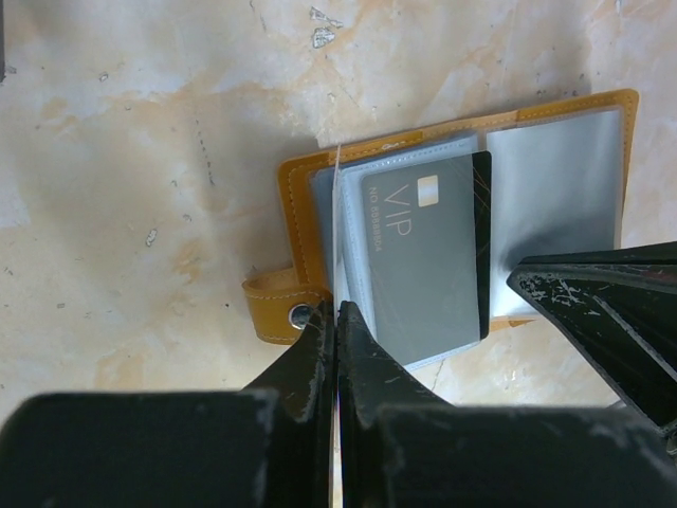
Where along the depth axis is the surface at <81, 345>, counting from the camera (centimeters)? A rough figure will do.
15 cm
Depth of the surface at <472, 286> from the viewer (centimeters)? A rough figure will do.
19 cm
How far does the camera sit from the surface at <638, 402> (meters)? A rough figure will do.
0.17 m
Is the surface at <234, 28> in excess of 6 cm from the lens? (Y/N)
Y
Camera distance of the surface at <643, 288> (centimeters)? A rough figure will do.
16 cm
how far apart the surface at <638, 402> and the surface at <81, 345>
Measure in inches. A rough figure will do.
8 in
